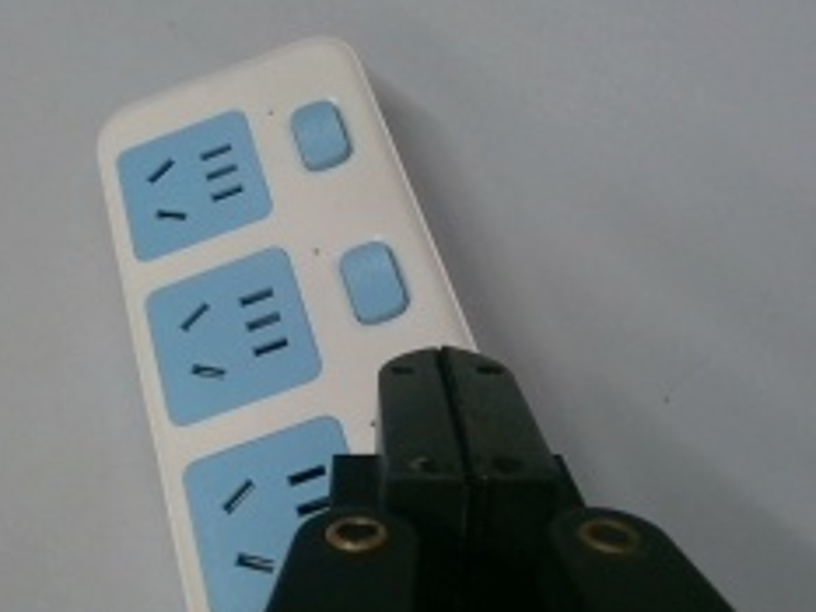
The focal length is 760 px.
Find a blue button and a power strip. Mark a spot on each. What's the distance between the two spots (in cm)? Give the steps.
Blue button: at (369, 264), depth ≈ 16.3 cm
Power strip: at (281, 271), depth ≈ 16.8 cm
Difference in the image plane ≈ 1.9 cm
Depth difference = 16.8 - 16.3 = 0.5 cm
Straight-line distance = √(difference in the image plane² + depth difference²) = √(1.9² + 0.5²) = 2.0 cm
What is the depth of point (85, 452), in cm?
19.3
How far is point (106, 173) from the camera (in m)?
0.188
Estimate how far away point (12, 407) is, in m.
0.202
